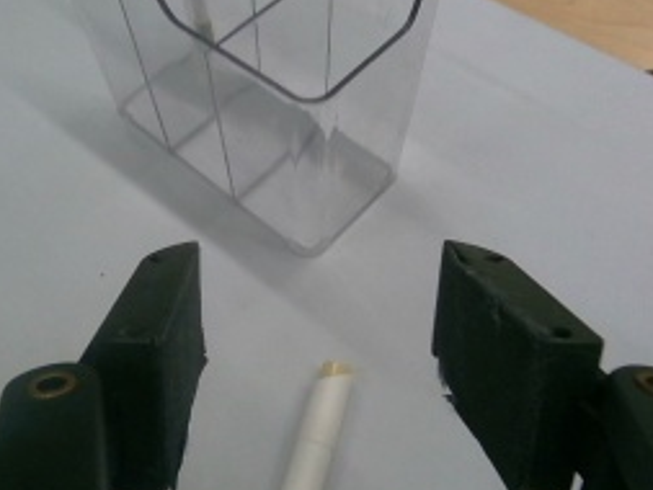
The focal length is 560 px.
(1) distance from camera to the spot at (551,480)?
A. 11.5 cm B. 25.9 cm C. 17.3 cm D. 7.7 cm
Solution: D
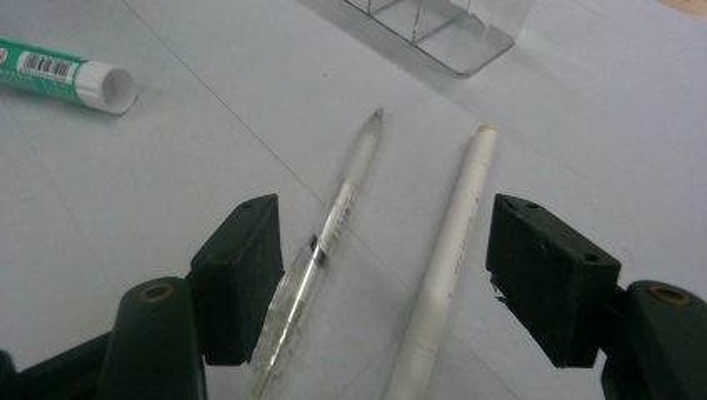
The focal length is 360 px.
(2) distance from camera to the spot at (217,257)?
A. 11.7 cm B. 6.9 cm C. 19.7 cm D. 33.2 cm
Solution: B
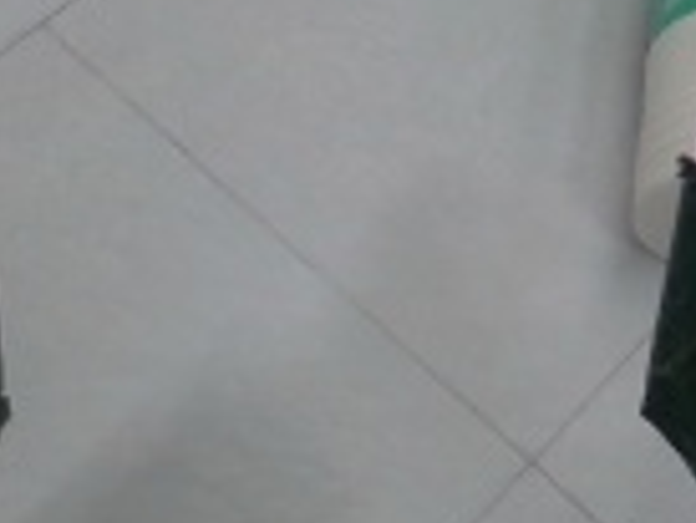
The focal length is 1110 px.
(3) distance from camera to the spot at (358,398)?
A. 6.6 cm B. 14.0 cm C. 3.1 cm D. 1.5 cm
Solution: B
